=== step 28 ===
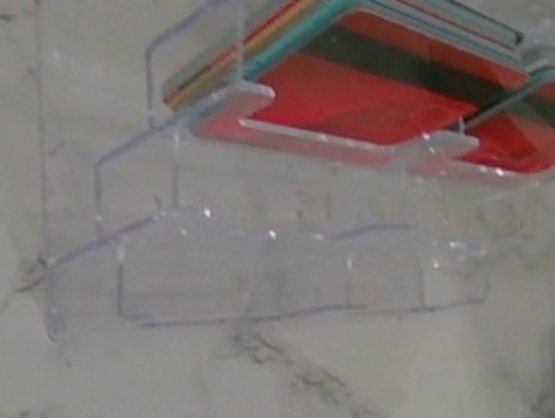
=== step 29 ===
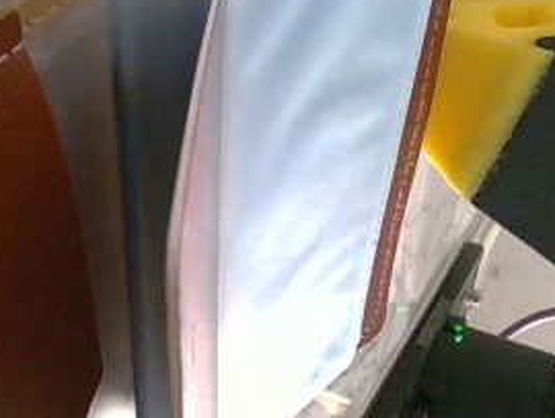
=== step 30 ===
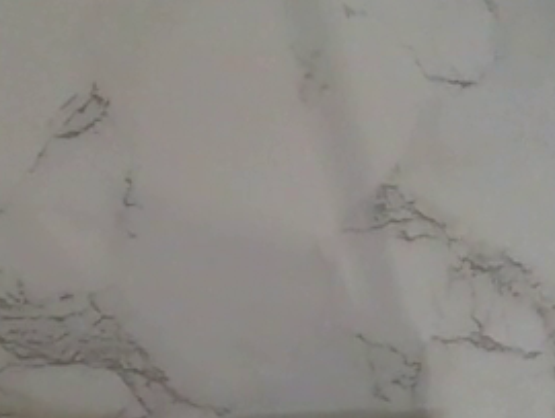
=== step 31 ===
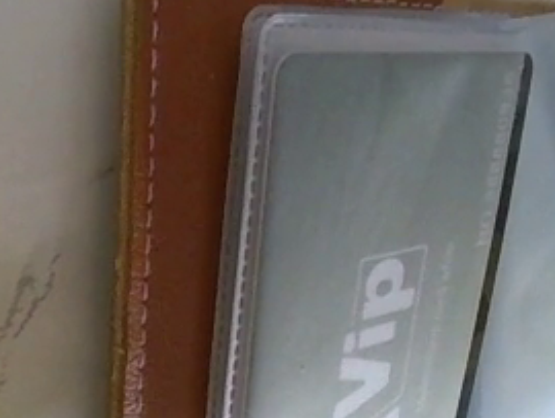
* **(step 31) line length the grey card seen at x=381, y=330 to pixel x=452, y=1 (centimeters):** 5.4
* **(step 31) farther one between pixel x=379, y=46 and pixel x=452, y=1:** pixel x=452, y=1
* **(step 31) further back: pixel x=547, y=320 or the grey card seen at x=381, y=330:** pixel x=547, y=320
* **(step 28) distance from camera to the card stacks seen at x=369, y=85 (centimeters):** 20.8
